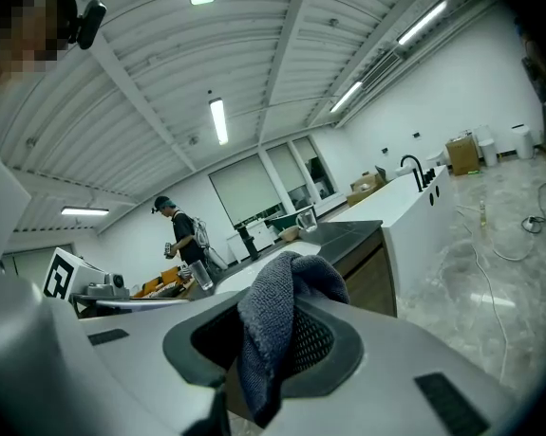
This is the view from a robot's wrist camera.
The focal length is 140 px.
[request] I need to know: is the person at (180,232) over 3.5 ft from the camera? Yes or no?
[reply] Yes.
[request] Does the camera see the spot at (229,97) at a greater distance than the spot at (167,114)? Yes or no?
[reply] Yes.
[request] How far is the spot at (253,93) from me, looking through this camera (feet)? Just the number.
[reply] 6.9
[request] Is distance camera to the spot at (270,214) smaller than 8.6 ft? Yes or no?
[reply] No.
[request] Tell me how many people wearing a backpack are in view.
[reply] There is one person wearing a backpack.
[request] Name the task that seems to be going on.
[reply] Picking up or moving a cloth.
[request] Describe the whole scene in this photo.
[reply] A tilted wide-angle view shows a large room with white walls, a ribbed ceiling with strip lights, and a shiny grey floor. A gripper in the foreground holds a bluish-grey cloth near a dark-topped counter. In the background, a person in dark clothes and a cap stands with a backpack on, and cardboard boxes sit by the walls.
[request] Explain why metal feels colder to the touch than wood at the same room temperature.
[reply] Metal conducts heat away from your skin faster than wood does.
